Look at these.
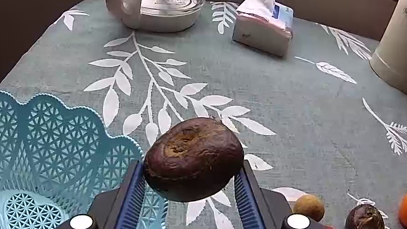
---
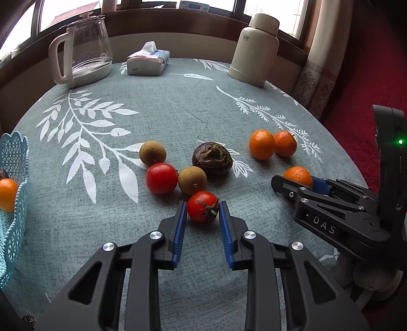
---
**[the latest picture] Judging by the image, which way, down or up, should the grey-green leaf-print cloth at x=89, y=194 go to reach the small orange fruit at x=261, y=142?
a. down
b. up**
b. up

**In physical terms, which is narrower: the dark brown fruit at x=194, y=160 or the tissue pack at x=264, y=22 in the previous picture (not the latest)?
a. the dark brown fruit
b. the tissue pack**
a. the dark brown fruit

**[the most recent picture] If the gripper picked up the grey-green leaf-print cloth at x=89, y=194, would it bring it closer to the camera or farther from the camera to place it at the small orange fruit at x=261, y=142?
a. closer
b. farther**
b. farther

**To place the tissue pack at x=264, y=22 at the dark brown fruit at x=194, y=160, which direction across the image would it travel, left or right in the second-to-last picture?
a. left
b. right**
a. left

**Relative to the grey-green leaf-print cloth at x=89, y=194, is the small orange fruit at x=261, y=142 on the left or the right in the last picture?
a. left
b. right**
b. right

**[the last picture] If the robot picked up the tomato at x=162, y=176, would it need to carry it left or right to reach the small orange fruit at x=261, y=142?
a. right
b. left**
a. right

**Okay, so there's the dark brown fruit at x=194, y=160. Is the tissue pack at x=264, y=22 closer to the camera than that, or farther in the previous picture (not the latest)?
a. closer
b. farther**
b. farther

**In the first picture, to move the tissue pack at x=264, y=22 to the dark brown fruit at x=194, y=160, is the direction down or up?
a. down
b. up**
a. down

